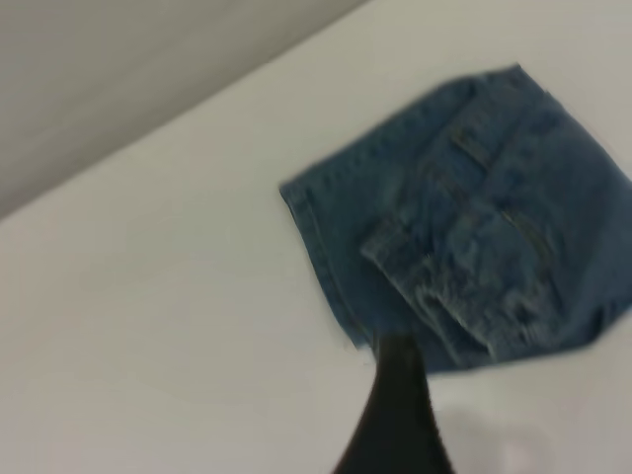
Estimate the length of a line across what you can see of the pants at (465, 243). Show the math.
Physical span ~ 28.5 cm
Opposite edges: (339, 323), (608, 155)
Span in the image = sqrt((608 - 339)**2 + (323 - 155)**2) = 317 px
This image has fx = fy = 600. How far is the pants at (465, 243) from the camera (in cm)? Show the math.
Distance from the camera = focal length * physical span / span in the image = 600 * 28.5 / 317 = 53.9 cm
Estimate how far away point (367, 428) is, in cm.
9.0
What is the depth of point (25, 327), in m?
0.617
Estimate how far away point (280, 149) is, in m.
0.632
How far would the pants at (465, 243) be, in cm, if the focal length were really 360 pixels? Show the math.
Distance from the camera = focal length * physical span / span in the image = 360 * 28.5 / 317 = 32.4 cm
